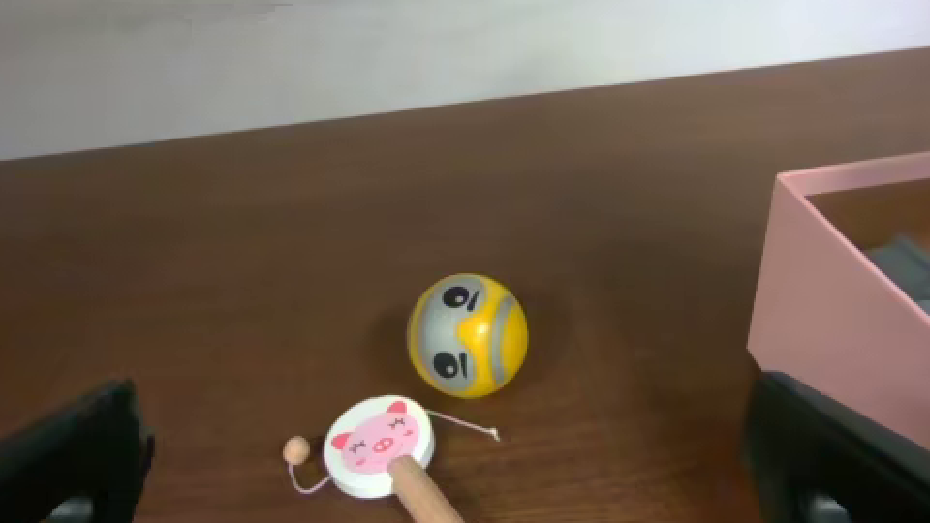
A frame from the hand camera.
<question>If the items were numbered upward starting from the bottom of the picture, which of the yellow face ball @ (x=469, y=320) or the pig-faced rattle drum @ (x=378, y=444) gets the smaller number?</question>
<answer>The pig-faced rattle drum</answer>
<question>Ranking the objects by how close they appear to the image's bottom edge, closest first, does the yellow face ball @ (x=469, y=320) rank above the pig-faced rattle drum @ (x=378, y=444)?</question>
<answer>No</answer>
